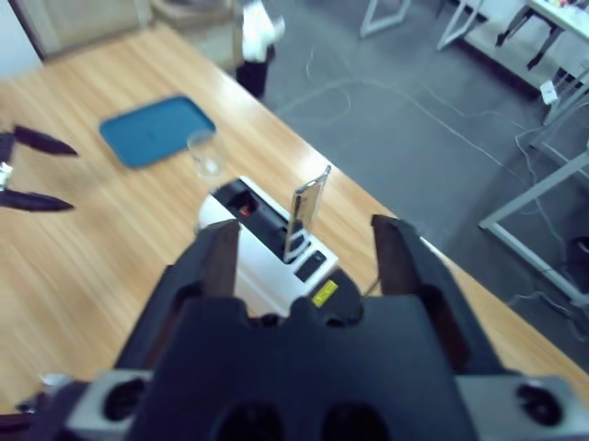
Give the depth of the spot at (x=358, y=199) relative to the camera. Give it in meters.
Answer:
0.695 m or so.
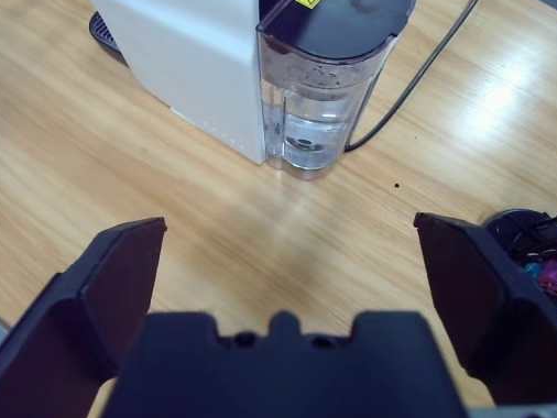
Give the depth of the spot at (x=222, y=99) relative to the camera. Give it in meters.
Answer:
0.282 m or so.
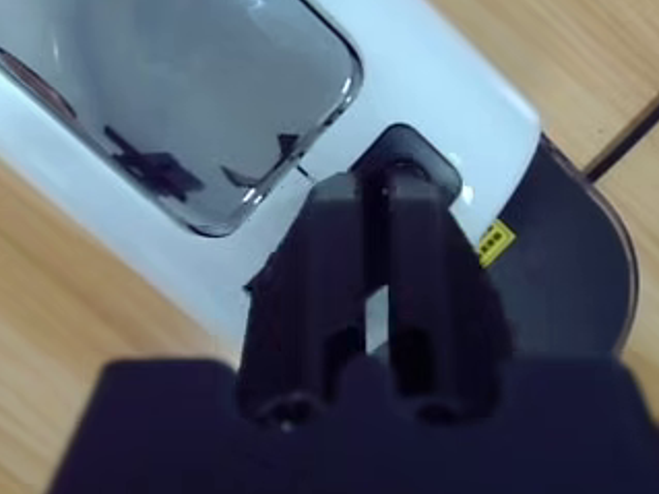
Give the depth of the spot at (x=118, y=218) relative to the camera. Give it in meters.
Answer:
0.130 m or so.
